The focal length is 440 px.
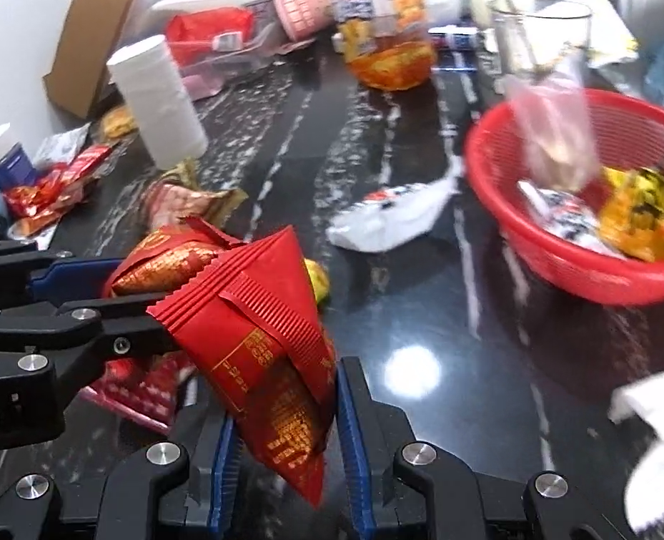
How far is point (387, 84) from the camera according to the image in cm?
43.2

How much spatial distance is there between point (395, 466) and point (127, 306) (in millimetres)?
80

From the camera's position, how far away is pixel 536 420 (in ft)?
0.582

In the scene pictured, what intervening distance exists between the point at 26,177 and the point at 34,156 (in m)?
0.064

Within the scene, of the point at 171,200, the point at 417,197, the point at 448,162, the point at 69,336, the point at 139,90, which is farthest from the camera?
the point at 139,90

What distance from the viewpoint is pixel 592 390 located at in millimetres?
179

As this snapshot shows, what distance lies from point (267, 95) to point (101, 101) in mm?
298

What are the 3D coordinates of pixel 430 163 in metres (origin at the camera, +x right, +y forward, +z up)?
(0.078, 0.332, 0.082)

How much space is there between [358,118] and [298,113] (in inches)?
2.94

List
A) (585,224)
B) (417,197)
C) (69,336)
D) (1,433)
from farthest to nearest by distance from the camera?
(417,197) > (585,224) > (69,336) > (1,433)

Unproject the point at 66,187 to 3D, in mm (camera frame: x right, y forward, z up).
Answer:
(-306, 436, 94)

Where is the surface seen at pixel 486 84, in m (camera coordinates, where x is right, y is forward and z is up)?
(0.167, 0.417, 0.193)

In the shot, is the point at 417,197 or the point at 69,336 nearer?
the point at 69,336

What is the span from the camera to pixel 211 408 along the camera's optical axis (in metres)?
0.092

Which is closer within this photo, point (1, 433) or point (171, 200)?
point (1, 433)

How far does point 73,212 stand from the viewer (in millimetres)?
412

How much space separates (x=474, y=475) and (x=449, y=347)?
148 millimetres

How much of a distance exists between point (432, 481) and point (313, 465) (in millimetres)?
48

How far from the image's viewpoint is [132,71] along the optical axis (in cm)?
34.5

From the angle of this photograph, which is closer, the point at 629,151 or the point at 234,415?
the point at 234,415

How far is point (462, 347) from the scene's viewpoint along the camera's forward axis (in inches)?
8.47

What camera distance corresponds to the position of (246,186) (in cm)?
36.5

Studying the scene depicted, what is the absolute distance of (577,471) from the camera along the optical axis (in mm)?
155
